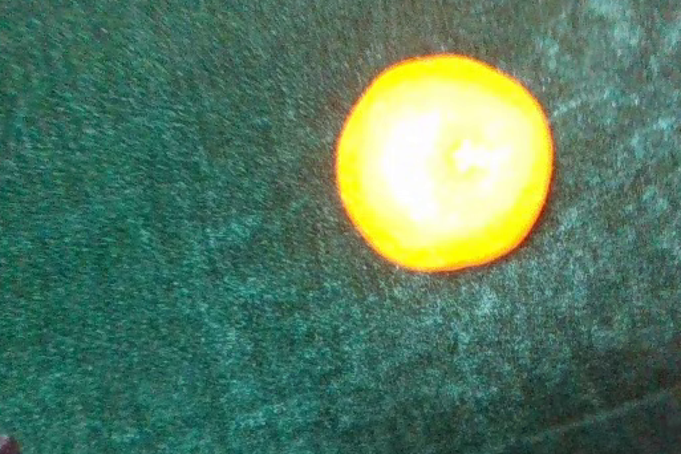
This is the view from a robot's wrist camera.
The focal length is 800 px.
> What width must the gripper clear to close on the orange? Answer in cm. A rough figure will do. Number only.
7
